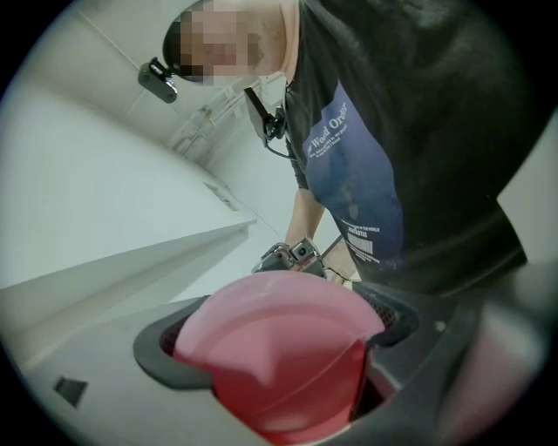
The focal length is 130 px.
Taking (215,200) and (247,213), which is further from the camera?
(247,213)

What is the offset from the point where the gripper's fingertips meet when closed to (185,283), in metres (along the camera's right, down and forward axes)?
(-0.459, 0.240, 0.392)

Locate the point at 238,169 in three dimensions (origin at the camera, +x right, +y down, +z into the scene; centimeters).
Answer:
(-84.7, -102.5, 241.6)

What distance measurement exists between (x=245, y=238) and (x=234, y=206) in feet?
1.970

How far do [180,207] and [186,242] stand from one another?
24.1 cm

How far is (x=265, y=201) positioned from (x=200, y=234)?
1858mm

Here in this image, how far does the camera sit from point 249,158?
2410 mm

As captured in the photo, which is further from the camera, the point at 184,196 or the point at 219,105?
the point at 219,105

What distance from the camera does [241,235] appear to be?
1642mm

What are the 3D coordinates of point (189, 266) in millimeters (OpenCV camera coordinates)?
(-498, 249, 607)

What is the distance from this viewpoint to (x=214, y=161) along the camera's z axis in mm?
2382

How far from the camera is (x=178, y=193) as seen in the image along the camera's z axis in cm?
76.4

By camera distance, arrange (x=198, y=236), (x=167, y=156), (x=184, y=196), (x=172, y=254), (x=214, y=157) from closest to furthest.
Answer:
(x=172, y=254), (x=198, y=236), (x=184, y=196), (x=167, y=156), (x=214, y=157)

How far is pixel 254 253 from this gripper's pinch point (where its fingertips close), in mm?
1425

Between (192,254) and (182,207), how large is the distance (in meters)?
0.292

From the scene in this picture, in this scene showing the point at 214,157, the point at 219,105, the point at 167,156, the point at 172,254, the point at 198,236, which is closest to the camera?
the point at 172,254

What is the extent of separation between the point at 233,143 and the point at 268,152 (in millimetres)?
767

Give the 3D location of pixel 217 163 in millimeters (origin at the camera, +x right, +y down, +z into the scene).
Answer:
(-1299, -1182, 2388)

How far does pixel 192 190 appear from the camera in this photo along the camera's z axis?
3.371 feet

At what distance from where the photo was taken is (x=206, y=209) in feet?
3.166

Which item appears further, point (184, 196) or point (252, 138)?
point (252, 138)

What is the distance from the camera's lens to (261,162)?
7.950 ft

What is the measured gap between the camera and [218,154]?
93.46 inches

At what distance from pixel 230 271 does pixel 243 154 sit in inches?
91.26

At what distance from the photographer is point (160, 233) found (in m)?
0.399

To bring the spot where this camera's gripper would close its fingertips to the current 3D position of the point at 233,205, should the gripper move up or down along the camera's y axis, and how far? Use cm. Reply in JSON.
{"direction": "up", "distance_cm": 31.0}
